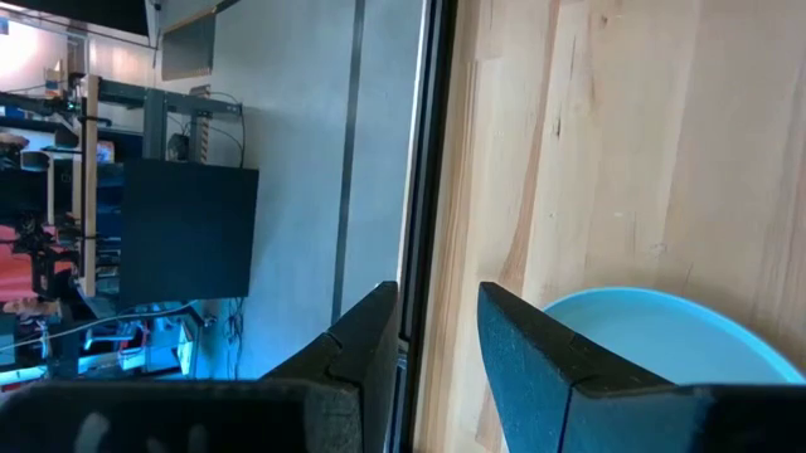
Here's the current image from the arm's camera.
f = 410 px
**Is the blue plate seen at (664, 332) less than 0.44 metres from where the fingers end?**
Yes

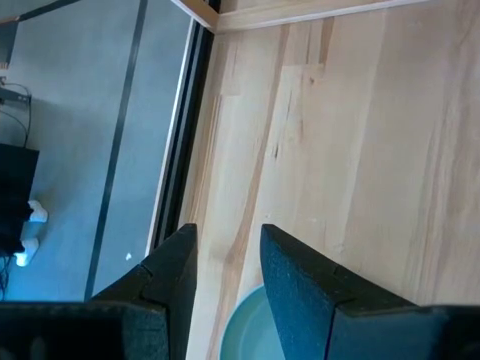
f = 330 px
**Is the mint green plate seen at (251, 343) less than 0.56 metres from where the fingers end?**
Yes

